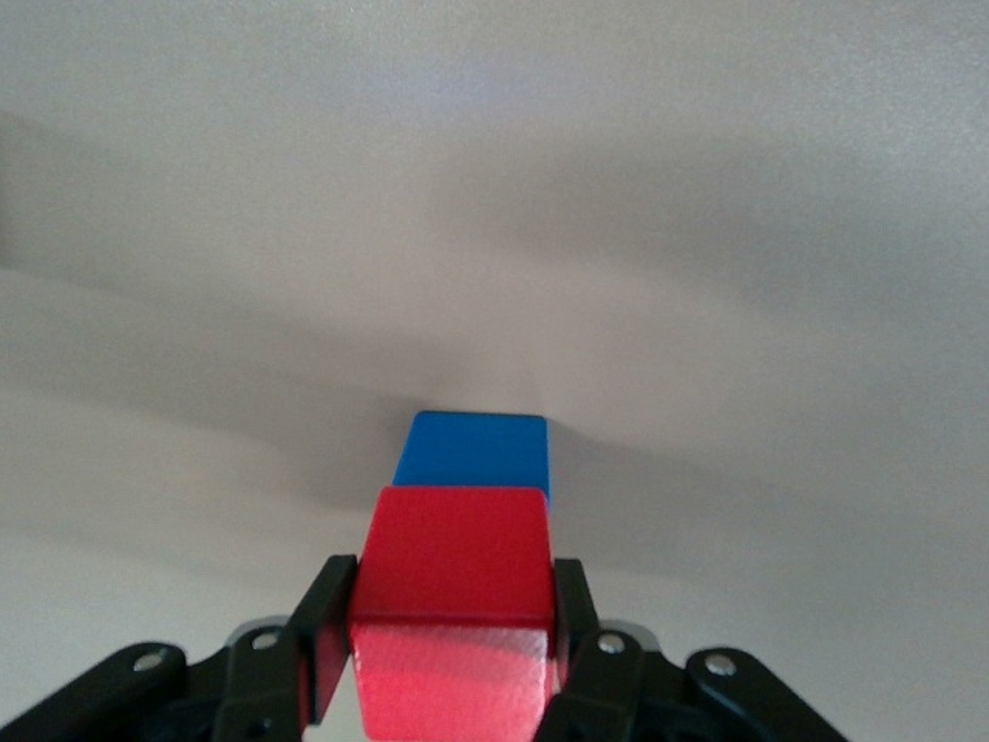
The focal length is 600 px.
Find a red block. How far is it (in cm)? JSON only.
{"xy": [453, 595], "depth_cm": 14.3}
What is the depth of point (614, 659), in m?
0.110
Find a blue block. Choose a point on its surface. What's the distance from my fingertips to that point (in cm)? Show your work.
Where the fingertips would meet: pixel (459, 591), depth ≈ 16.4 cm
Blue block: pixel (472, 450), depth ≈ 20.4 cm
Ahead = object depth - fingertip depth = 20.4 - 16.4 = 4.0 cm
Right of the fingertips ≈ 0.2 cm
Down from the fingertips ≈ -3.3 cm
Straight-line distance = √(ahead² + right² + down²) = √(4.0² + 0.2² + (-3.3)²) = 5.2 cm
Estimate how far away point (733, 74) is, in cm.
17.0
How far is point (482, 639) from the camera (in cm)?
13.9
